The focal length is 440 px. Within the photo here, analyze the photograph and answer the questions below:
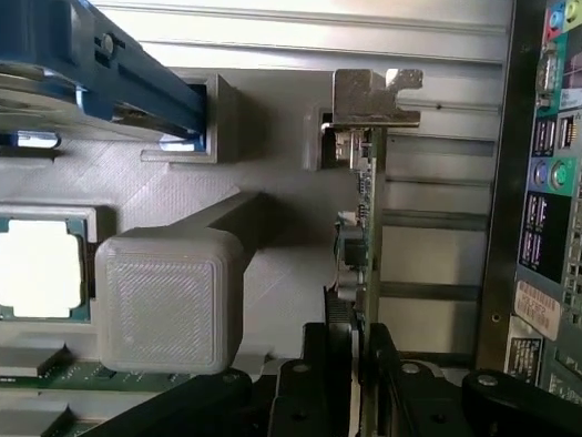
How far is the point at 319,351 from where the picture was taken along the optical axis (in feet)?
0.399

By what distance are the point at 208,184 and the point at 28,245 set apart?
9.3 cm

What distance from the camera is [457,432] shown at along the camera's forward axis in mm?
78

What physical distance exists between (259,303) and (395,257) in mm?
76

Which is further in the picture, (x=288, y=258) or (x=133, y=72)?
(x=288, y=258)

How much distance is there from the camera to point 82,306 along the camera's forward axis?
0.225 metres

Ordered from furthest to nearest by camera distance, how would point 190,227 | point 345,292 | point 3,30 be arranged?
point 345,292, point 190,227, point 3,30

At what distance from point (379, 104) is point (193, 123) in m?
0.081

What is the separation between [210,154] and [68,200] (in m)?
0.094

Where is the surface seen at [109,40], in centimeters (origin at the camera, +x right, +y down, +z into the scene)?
(-4.1, -4.0, 9.9)

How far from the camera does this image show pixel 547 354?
0.652ft

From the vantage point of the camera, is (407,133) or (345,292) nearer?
(345,292)

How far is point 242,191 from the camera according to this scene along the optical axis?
0.745 ft

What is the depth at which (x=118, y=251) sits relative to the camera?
0.291 ft

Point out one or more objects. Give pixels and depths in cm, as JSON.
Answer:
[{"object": "grey printed plastic holder", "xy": [278, 212], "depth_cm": 22.7}, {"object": "gpu", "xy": [365, 244], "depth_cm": 15.1}, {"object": "square silver processor chip", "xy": [33, 265], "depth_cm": 21.9}]

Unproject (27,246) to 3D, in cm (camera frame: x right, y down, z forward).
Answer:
(-12.9, 1.4, 21.9)

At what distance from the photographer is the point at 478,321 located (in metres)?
0.222

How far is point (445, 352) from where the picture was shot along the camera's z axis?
0.781 ft
